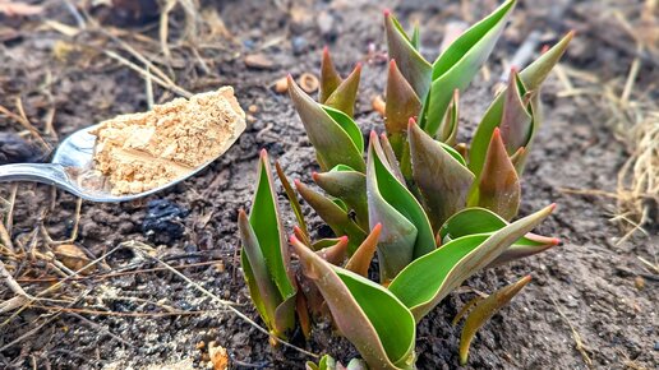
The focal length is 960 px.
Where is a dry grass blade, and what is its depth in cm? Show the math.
Pixel: (212, 296)
Endpoints: (123, 243), (317, 357)
Size in the image = √((317 - 123)² + (357 - 243)²) = 225 px
Real size ≈ 8.1 cm
Depth = focal length · real size / size in the image = 960 · 8.1 / 225 = 34.6 cm
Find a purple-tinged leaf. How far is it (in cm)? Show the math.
Pixel: (456, 264)
Endpoints: (399, 297), (554, 206)
Size in the image = √((554 - 399)² + (297 - 206)²) = 180 px
Real size ≈ 5.3 cm
Depth = focal length · real size / size in the image = 960 · 5.3 / 180 = 28.3 cm
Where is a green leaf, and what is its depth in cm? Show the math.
Pixel: (268, 255)
Endpoints: (261, 152), (277, 336)
Size in the image = √((277 - 261)² + (336 - 152)²) = 185 px
Real size ≈ 5.8 cm
Depth = focal length · real size / size in the image = 960 · 5.8 / 185 = 30.1 cm
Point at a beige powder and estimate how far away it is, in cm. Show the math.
Pixel: (166, 140)
Endpoints: (95, 169), (242, 110)
Size in the image = √((242 - 95)² + (169 - 110)²) = 158 px
Real size ≈ 5.7 cm
Depth = focal length · real size / size in the image = 960 · 5.7 / 158 = 34.6 cm
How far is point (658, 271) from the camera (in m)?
0.36
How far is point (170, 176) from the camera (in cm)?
34.6
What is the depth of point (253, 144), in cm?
38.6
